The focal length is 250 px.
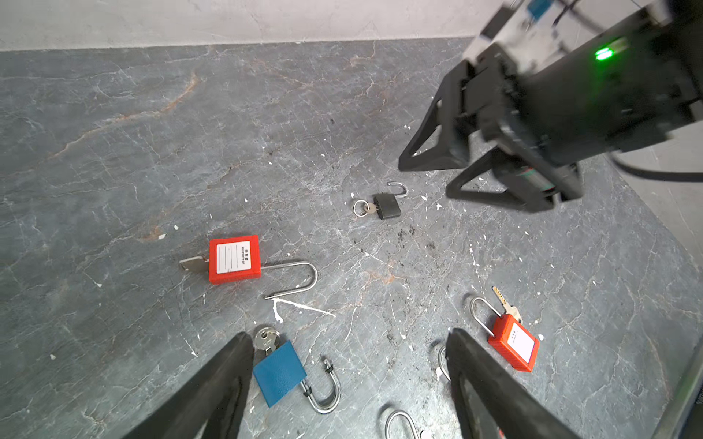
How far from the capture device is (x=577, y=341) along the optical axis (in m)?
0.333

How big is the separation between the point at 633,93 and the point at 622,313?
0.437m

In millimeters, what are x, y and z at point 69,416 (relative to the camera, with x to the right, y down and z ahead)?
(-211, 146, 185)

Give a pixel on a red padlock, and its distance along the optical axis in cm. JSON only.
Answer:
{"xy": [234, 259], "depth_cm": 24.1}

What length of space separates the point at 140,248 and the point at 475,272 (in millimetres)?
390

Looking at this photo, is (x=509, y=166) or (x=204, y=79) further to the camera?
(x=204, y=79)

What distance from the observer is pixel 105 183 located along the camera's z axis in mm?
257

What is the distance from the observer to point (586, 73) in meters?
0.124

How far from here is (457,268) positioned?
32.9 cm

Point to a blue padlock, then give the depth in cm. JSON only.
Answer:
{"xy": [279, 374], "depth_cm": 21.8}

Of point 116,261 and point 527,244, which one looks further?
point 527,244

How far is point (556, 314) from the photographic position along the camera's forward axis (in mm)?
342

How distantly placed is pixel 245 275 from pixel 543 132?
0.841 feet

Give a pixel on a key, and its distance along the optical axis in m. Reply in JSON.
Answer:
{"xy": [266, 339], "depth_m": 0.232}

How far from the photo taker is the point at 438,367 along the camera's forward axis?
0.269 m

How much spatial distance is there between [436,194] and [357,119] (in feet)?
0.547

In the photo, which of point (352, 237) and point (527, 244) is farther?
point (527, 244)

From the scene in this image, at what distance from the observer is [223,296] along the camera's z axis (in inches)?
9.57

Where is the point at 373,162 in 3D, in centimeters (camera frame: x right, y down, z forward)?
(3.4, -6.3, 36.7)

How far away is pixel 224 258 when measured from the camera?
0.238 metres
